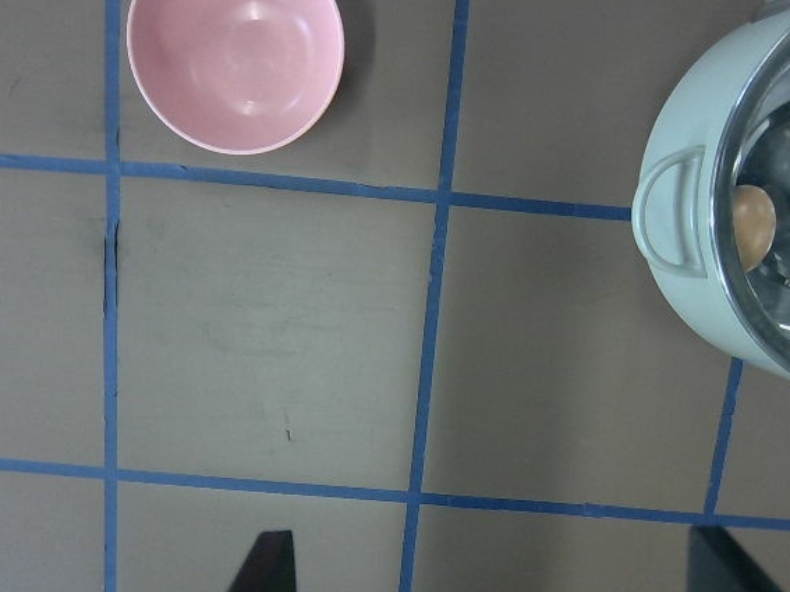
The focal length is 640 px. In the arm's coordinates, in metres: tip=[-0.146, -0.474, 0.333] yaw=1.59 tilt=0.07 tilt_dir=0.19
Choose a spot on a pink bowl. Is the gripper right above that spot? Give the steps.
Pink bowl: pixel (234, 55)
Where the gripper would land: (447, 311)
Error right in the image ≈ -0.145 m
Error up in the image ≈ 0.184 m
Image right, in the arm's axes = (cos(yaw), sin(yaw)) = (cos(1.59), sin(1.59)) = (-0.019, 1.000)
Image up, in the arm's axes = (-sin(yaw), cos(yaw)) = (-1.000, -0.019)
Move = error right * image right + error up * image up = -0.145 * (-0.019, 1.000) + 0.184 * (-1.000, -0.019) = (-0.181, -0.148) m
New position = tip + move = (-0.146, -0.474) + (-0.181, -0.148) = (-0.327, -0.622) m
Distance to move = sqrt((-0.181)^2 + (-0.148)^2) = 0.234 m
Lined up (within 0.02 m)? 0.234 >= 0.02, so no
